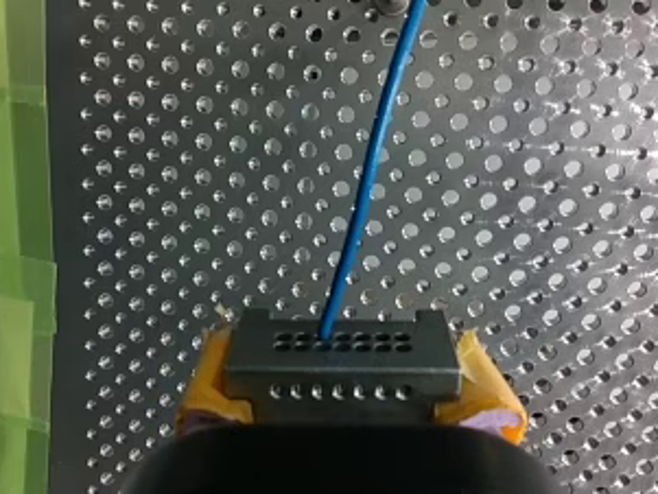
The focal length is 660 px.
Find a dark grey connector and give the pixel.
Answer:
(344, 350)

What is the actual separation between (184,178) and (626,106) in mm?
238

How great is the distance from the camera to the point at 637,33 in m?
0.324

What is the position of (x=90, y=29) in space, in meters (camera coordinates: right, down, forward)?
(-0.132, -0.121, 0.371)

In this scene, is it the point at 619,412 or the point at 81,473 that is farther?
the point at 81,473

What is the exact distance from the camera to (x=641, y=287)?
34.7cm

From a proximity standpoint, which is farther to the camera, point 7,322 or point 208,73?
point 7,322

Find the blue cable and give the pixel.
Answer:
(366,186)

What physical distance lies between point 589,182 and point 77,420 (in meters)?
0.339

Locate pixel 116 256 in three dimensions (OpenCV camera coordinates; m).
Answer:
(-0.127, 0.006, 0.395)

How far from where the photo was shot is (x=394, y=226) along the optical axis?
36.3cm

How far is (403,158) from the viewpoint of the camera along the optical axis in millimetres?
355

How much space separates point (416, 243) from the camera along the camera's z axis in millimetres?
362

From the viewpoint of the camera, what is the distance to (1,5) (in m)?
0.378

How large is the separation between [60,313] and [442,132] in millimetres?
256

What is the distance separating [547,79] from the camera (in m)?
0.335

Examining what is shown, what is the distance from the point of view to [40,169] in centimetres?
39.2

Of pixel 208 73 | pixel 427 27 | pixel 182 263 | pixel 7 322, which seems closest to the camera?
pixel 427 27

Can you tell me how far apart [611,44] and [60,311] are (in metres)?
0.345
